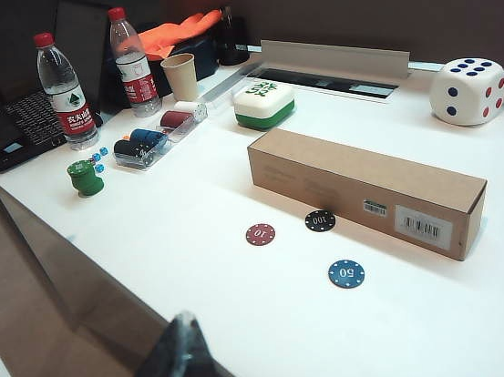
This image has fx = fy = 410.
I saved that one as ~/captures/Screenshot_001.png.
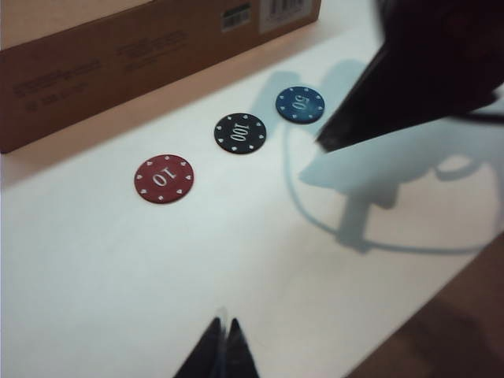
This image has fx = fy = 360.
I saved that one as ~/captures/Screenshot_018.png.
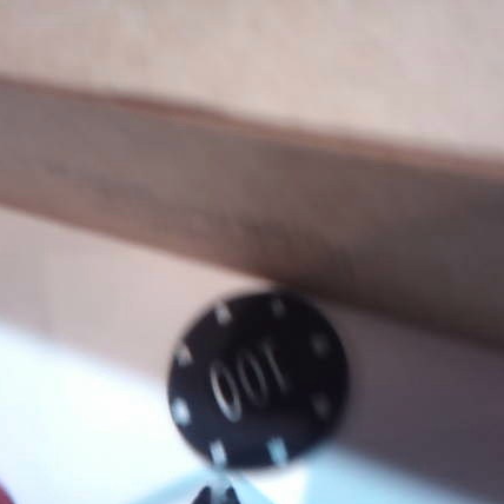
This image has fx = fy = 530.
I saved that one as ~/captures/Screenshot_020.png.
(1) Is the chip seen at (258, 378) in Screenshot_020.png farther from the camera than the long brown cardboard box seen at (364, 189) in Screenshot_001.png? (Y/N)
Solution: N.
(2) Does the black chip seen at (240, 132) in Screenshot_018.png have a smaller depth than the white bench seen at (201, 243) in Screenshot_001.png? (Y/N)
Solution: Y.
